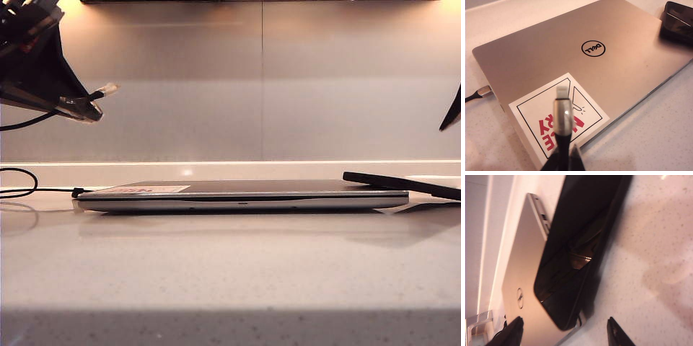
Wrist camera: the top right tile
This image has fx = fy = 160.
Depth reading at point (594, 61)? (in mm) Leave out the unit. -> 251
Quick one: depth of the wide silver-grey closed laptop at (621, 74)? (in mm) Leave out the unit. -> 237
Compute the depth of point (672, 146) in camera coordinates. (in mm) Leave out the unit. -> 196
Distance between point (657, 69) and the wide silver-grey closed laptop at (621, 74) please
(in mm) Leave out the unit. -> 57
How far does the camera sit from point (510, 67)? (in mm) Leave out the unit. -> 237
